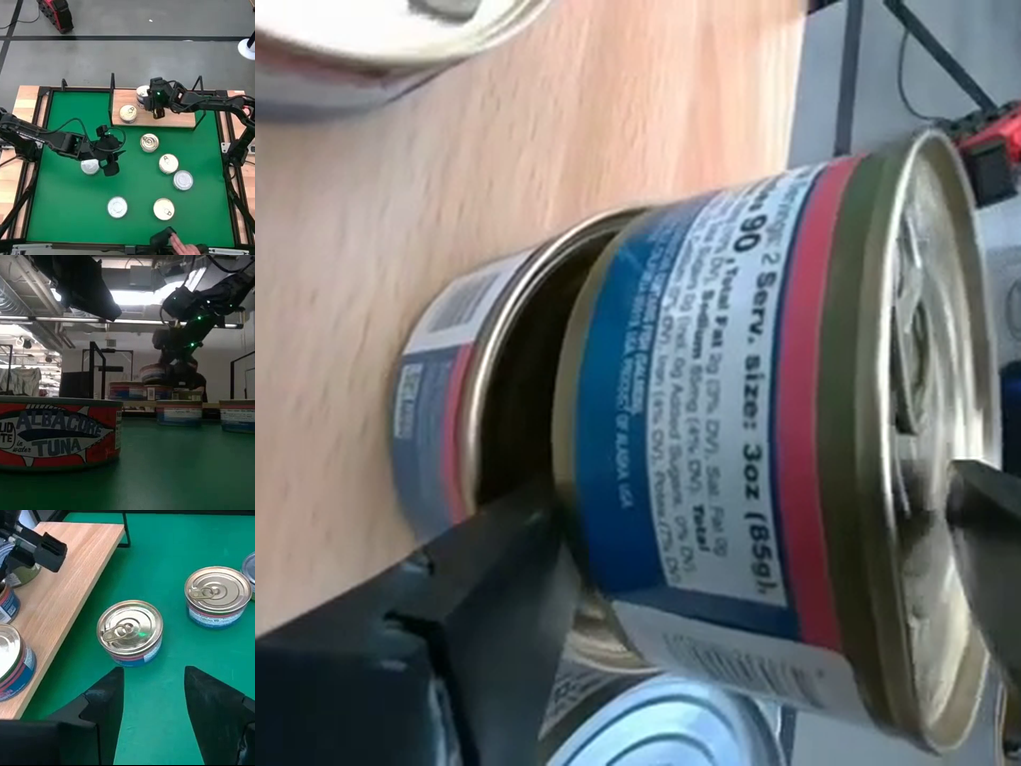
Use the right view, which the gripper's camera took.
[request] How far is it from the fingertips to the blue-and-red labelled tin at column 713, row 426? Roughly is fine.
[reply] 3 centimetres.
